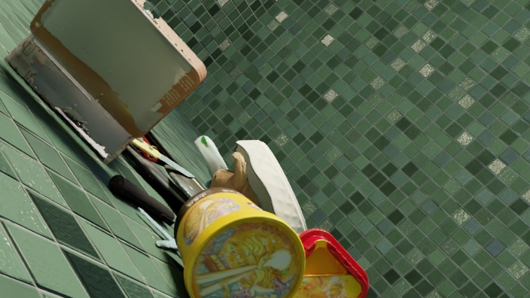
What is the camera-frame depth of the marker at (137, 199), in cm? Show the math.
Opposite edges: (109, 180), (174, 221)
True size parallel to the image plane ≈ 8.9 cm
Size in the image = √((174 − 109)² + (221 − 180)²) = 77 px
Focal length ≈ 690 px
Depth = focal length × true size ÷ size in the image = 690 × 8.9 ÷ 77 = 79.8 cm
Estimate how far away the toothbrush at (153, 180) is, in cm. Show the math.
Opposite edges: (127, 147), (182, 205)
True size parallel to the image plane ≈ 11.4 cm
Size in the image = √((182 − 127)² + (205 − 147)²) = 80 px
Depth = focal length × true size ÷ size in the image = 690 × 11.4 ÷ 80 = 98.3 cm
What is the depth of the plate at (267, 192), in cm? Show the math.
Opposite edges: (250, 139), (296, 232)
True size parallel to the image plane ≈ 17.2 cm
Size in the image = √((296 − 250)² + (232 − 139)²) = 104 px
Depth = focal length × true size ÷ size in the image = 690 × 17.2 ÷ 104 = 114.1 cm
